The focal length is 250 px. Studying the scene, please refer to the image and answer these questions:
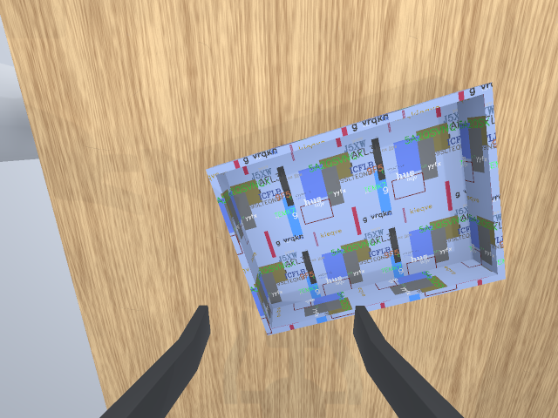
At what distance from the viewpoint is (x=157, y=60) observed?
0.194 metres

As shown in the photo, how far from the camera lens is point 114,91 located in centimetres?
20.0

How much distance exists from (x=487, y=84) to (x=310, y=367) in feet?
0.962

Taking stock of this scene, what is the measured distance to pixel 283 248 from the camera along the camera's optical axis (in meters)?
0.231

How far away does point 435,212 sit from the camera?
8.66 inches

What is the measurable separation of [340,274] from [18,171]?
141.0 cm

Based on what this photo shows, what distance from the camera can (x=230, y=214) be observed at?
0.640ft

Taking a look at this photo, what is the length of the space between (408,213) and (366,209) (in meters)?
0.037

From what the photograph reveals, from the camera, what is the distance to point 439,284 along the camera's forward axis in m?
0.214

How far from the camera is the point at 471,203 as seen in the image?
21.2cm

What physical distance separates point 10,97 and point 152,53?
131 mm

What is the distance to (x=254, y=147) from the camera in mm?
210

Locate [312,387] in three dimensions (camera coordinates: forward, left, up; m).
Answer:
(0.279, -0.037, -0.199)

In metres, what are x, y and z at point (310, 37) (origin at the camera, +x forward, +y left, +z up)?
(0.188, -0.024, 0.128)

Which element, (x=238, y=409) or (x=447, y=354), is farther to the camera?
(x=238, y=409)

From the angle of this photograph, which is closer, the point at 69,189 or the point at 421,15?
the point at 421,15

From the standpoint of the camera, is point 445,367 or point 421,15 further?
point 445,367
